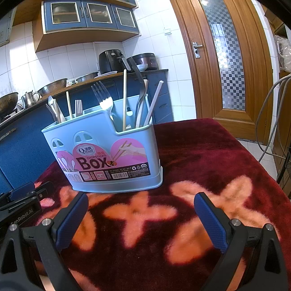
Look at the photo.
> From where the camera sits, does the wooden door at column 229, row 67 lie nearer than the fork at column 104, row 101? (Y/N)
N
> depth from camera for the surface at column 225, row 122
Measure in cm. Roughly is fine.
Roughly 128 cm from the viewpoint.
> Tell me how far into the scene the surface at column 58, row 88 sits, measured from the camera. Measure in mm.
Looks like 671 mm.
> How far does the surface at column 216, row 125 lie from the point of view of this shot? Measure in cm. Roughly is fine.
The camera is 38 cm from the surface at column 216, row 125.
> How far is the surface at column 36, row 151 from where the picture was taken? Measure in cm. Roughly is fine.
Estimated at 51 cm.
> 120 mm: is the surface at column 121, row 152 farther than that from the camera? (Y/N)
Y
